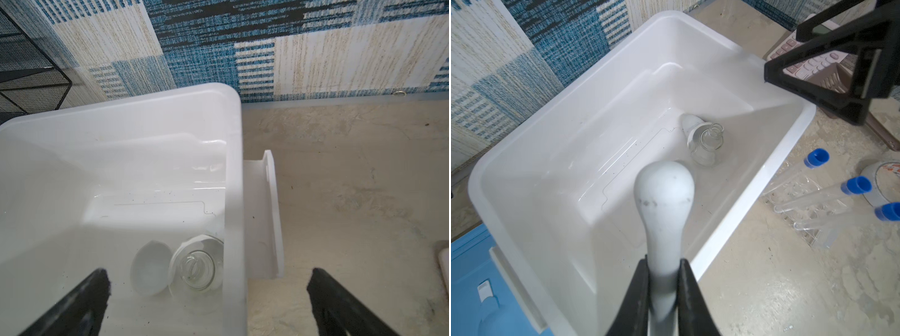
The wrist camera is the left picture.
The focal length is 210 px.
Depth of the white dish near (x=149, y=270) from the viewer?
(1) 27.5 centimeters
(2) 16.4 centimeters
1

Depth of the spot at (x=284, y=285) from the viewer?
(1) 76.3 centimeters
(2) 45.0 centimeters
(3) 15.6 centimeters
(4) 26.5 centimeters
4

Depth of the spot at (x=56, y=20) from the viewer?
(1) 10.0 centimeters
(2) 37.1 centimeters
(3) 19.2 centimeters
2

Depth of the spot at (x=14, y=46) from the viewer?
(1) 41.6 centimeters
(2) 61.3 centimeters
1

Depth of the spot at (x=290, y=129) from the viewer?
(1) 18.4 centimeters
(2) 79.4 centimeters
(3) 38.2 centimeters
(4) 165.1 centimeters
3

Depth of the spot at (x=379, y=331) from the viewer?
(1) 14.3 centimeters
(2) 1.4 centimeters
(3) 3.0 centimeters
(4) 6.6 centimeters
4

